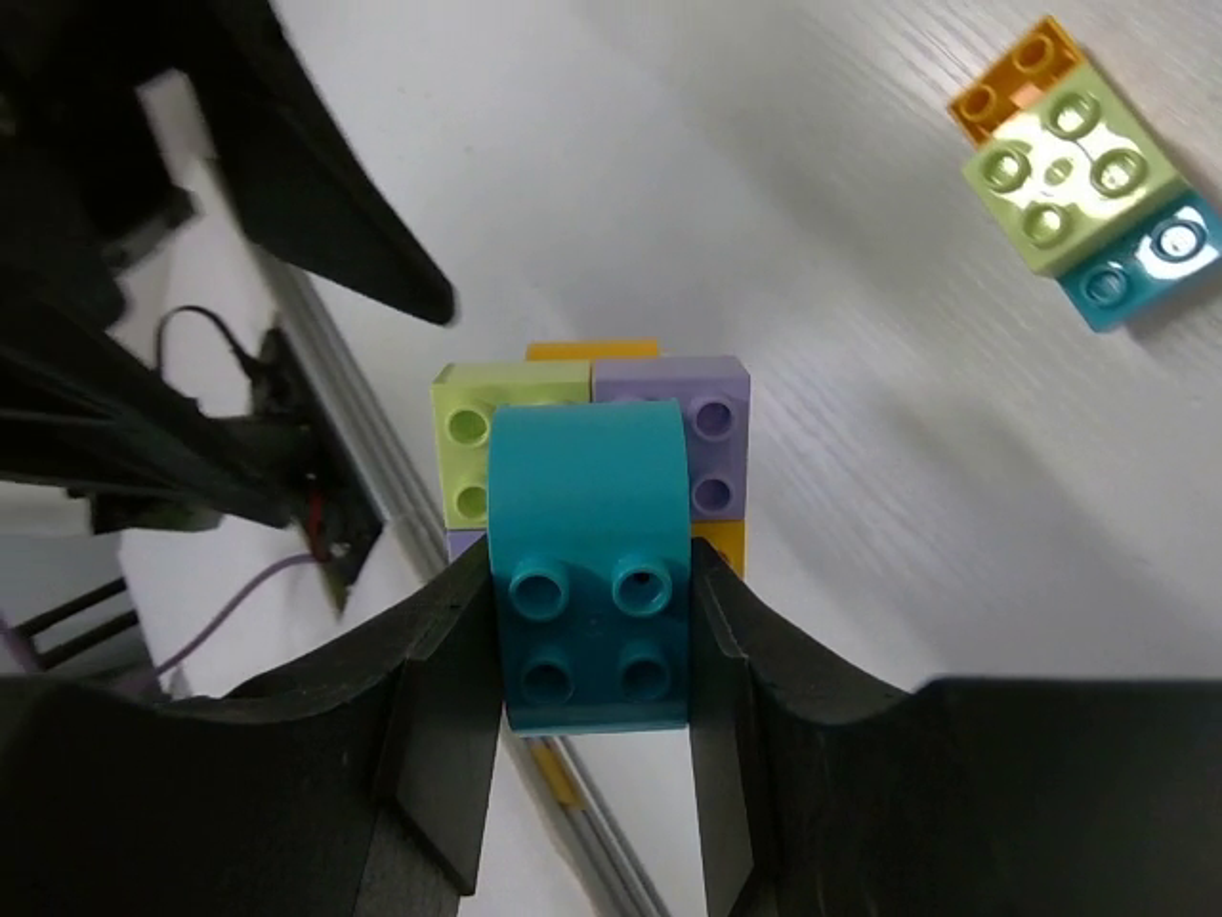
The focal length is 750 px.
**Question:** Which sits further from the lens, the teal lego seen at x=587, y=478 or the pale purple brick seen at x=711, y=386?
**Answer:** the pale purple brick

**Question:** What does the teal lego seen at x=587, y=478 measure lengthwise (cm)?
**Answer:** 5.5cm

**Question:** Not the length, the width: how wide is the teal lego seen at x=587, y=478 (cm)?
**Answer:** 3.1cm

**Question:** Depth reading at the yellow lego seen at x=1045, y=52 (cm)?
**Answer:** 19.5cm

